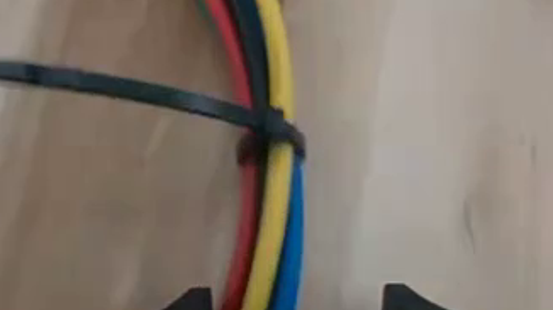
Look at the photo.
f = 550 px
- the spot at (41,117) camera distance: 118mm
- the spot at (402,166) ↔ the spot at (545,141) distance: 38mm
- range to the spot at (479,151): 138mm
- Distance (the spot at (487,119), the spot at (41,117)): 106mm
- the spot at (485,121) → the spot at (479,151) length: 9mm
